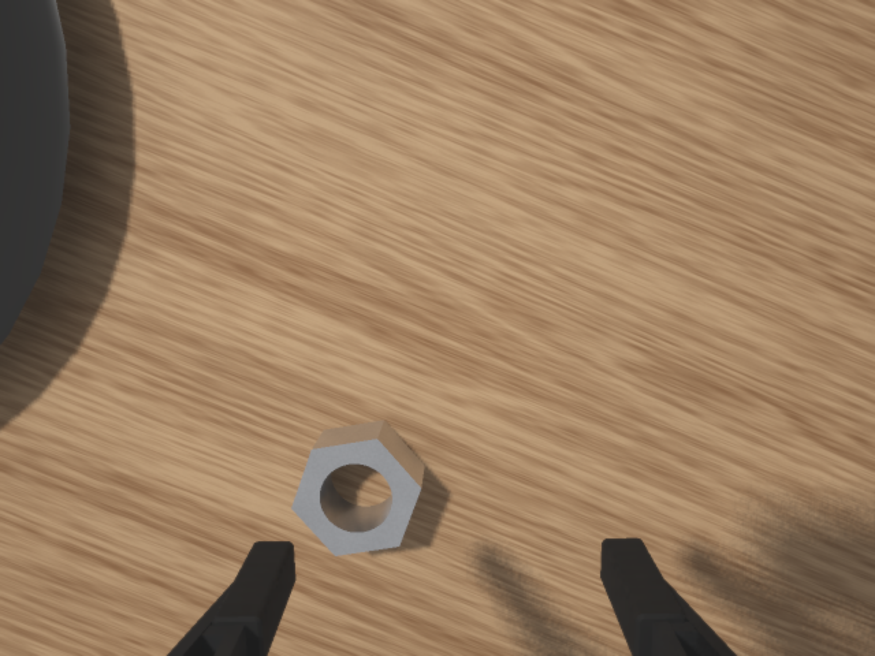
lateral and vertical TCP move to the point at (x=274, y=110)	4.8 centimeters to the left / 8.5 centimeters up
fingertips → the nut	8.4 centimeters
the point at (x=635, y=43) distance (gripper tips)	14.2 centimeters
